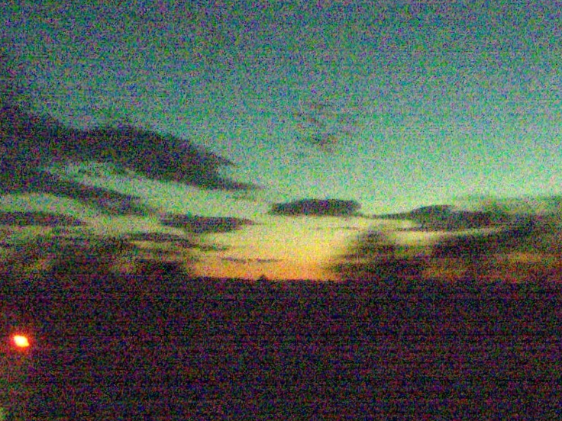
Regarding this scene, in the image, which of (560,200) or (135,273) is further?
(135,273)

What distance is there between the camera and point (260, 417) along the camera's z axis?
11.1 metres

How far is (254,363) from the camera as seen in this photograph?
1777cm

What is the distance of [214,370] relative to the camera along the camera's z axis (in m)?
18.3

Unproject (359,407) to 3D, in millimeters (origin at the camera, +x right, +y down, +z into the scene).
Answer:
(1245, 3064, 11929)

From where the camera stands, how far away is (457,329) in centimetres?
1911

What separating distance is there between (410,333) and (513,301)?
3.23m

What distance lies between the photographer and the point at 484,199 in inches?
757

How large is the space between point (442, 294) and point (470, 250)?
135cm

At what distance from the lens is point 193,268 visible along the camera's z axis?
2863cm

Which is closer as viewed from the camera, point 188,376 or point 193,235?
point 188,376

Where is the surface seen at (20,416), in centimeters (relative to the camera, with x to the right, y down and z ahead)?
(-255, 200, 798)

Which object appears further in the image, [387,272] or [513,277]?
[387,272]

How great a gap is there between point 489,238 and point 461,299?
1.76m

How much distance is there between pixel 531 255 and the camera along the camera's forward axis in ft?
60.2

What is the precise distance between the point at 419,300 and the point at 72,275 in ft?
54.8

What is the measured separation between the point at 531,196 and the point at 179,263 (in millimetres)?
13522

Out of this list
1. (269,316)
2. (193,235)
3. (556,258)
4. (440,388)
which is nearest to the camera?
(440,388)

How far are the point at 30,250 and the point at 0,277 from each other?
5.53 feet

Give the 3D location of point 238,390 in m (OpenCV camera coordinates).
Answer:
(-0.84, 3.44, 15.08)

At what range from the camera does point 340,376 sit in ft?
50.5

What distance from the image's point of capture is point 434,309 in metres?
19.7

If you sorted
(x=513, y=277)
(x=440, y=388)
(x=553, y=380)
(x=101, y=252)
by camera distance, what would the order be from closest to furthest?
(x=553, y=380)
(x=440, y=388)
(x=513, y=277)
(x=101, y=252)
